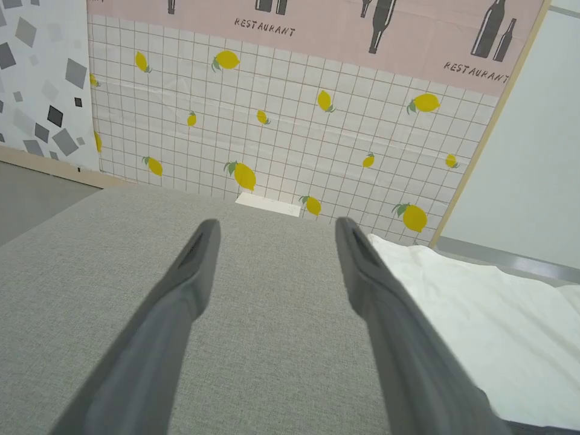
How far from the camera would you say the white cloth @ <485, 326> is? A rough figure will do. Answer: Around 37 centimeters
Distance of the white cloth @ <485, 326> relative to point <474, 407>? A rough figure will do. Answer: Around 39 centimeters
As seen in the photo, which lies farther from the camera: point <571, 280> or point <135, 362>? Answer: Point <571, 280>
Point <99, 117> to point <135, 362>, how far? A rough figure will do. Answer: Around 122 centimeters
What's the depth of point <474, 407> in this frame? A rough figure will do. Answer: Around 6 centimeters
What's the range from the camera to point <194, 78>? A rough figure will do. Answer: Around 90 centimeters
